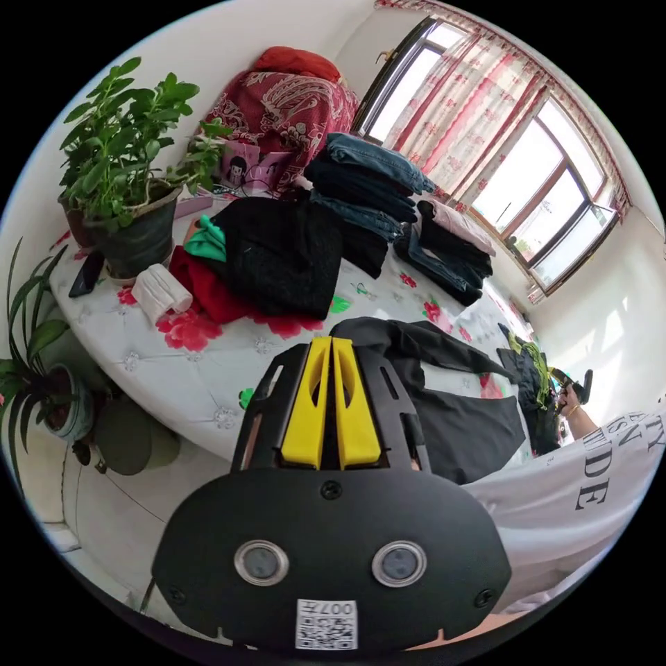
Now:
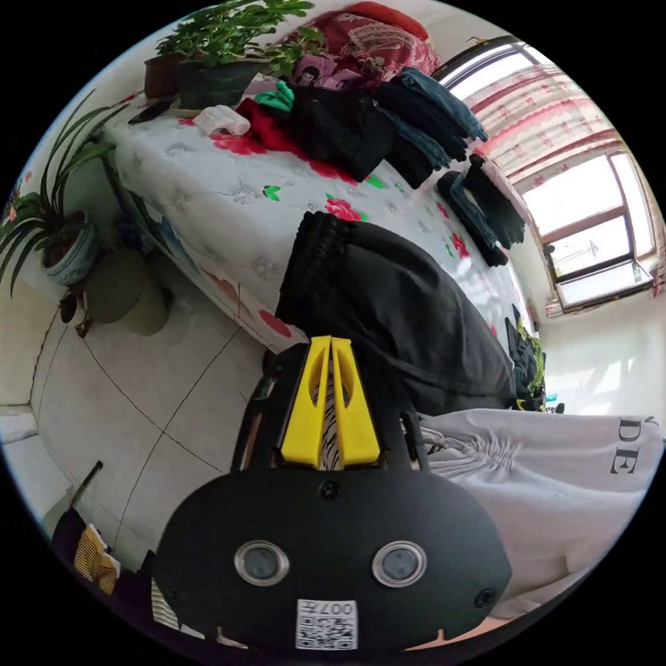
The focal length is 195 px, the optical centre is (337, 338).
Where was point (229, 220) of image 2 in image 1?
[225, 447]
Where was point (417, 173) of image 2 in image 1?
[374, 258]
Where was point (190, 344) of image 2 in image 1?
[209, 467]
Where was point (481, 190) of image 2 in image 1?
[439, 245]
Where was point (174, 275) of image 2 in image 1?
hidden
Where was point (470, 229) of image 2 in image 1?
[438, 281]
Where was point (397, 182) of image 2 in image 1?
[359, 284]
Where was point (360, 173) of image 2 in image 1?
[322, 312]
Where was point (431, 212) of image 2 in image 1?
[399, 296]
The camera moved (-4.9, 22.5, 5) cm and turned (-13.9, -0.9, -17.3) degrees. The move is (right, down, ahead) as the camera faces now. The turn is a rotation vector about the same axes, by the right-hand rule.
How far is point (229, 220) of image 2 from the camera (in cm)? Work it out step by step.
Match in image 1: (225, 447)
Lens distortion: too large to triangulate
Depth by eye ≈ 23.5 cm
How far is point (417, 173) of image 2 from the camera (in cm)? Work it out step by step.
Match in image 1: (374, 258)
Lens distortion: too large to triangulate
Depth by eye ≈ 52.5 cm
